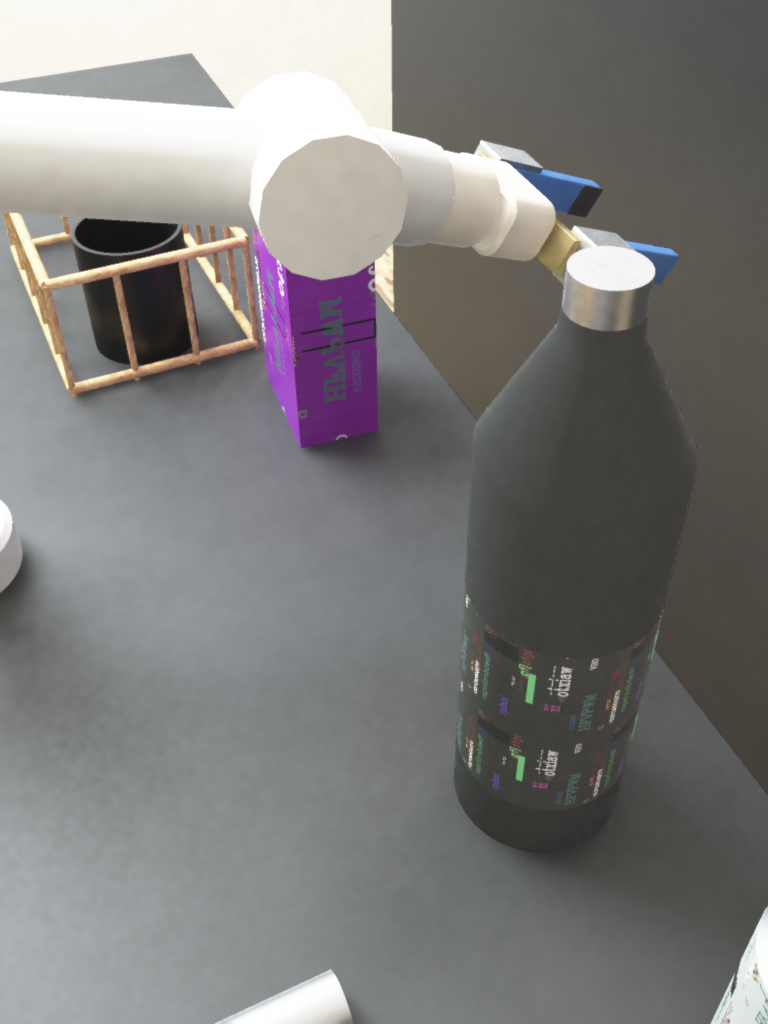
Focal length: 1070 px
Question: Camera distance of pixel (640, 749)? I need it in cm. Round it.
Answer: 59 cm

Question: For this image, determine the depth of the mug at (140, 288). I need it in cm. Round it.
Answer: 82 cm

Question: quick q: pixel (491, 828) farther from cam than the bottle at (569, 562)? Write 1 for yes and 0 for no.
Answer: 1

Question: Is pixel (53, 250) nearer to the camera than pixel (350, 237), or the other way round?
Answer: Pixel (350, 237)

Question: Between pixel (450, 196) and pixel (360, 306), how much farther out is the latter? I need it in cm. Round it.
Answer: 19 cm

Question: Tell me how far into the scene pixel (181, 305) sits, measured from the camera. I need it in cm. Round it.
Answer: 86 cm

Question: From the bottle at (569, 562), how far is the mug at (140, 288)? I need it in cm. Round it.
Answer: 53 cm

Question: Next, the distance between pixel (181, 305) and pixel (360, 306). I need it in cm. Round it.
Answer: 20 cm

